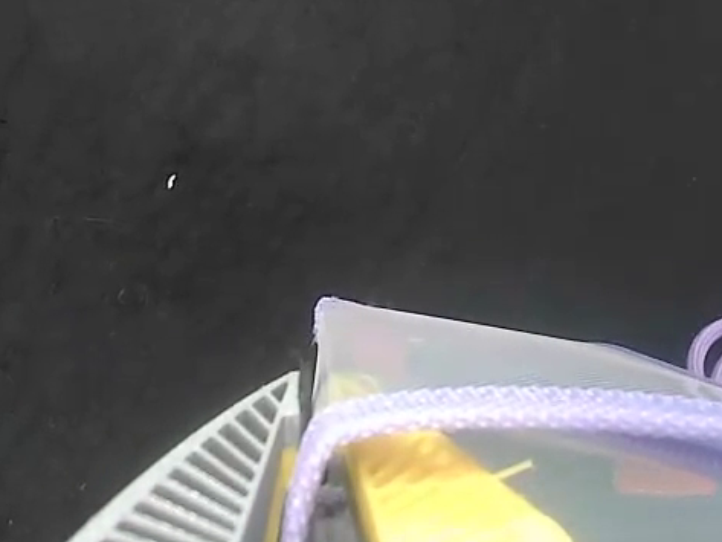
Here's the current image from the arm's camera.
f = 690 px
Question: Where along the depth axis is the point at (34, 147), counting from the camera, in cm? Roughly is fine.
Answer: Roughly 29 cm from the viewpoint.

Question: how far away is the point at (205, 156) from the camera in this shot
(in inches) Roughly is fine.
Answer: Looks like 12 in.

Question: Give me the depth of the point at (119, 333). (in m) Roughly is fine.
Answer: Somewhere near 0.28 m.

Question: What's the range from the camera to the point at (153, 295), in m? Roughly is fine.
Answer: I'd say 0.29 m.

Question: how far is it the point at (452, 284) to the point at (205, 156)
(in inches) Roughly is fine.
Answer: Close to 5 in.

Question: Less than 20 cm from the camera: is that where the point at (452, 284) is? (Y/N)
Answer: N

